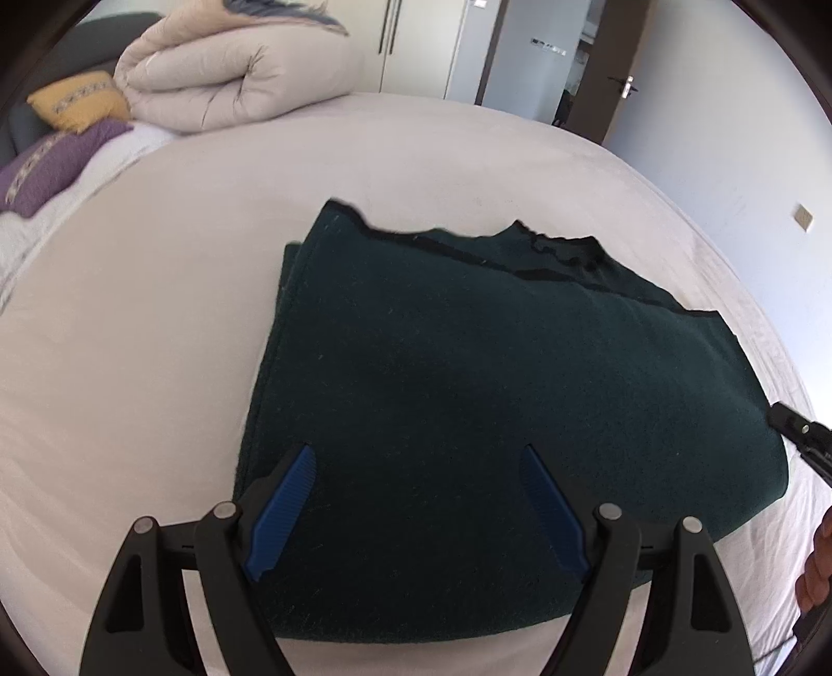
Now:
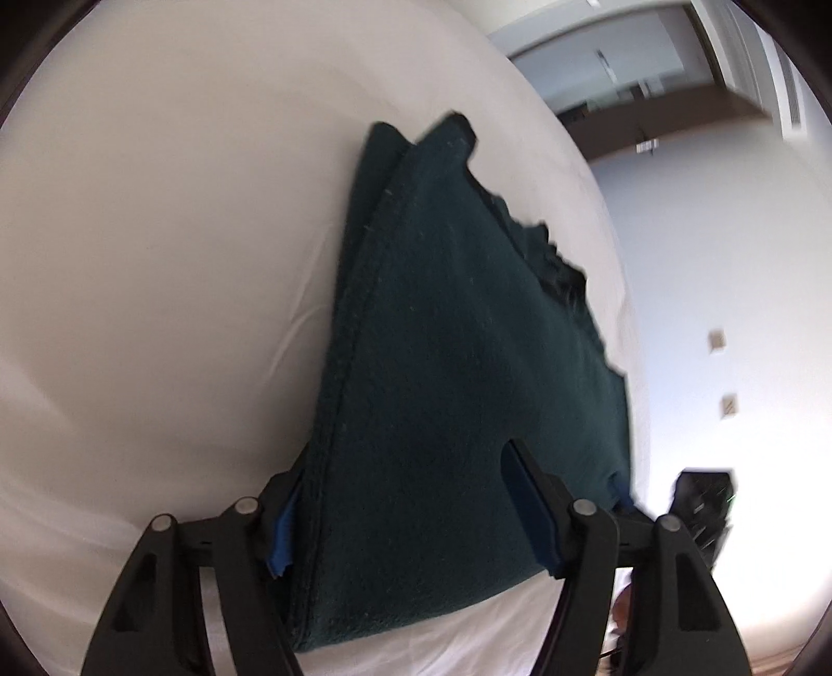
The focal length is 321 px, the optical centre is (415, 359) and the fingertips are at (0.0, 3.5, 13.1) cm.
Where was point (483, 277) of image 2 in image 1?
[407, 300]
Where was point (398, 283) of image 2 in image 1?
[299, 343]
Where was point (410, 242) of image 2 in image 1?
[307, 310]
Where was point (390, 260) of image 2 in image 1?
[288, 330]
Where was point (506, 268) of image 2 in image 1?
[441, 281]
